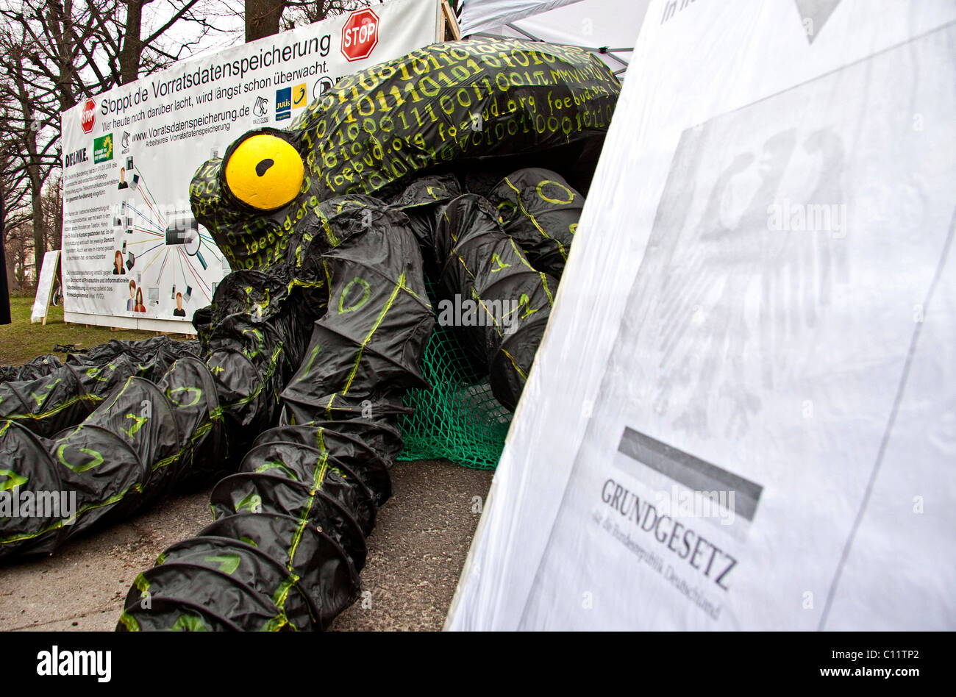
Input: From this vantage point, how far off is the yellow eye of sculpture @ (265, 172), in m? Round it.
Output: Somewhere near 2.97 meters.
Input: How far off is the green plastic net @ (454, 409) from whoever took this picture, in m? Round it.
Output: Looks like 2.71 meters.
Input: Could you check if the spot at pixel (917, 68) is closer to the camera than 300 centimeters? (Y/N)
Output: Y
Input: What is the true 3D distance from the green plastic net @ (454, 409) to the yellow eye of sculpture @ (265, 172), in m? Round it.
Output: They're about 1.29 meters apart.
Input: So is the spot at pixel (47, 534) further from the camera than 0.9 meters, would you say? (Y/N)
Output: Y
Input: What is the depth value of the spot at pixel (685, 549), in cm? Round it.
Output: Looks like 139 centimeters.
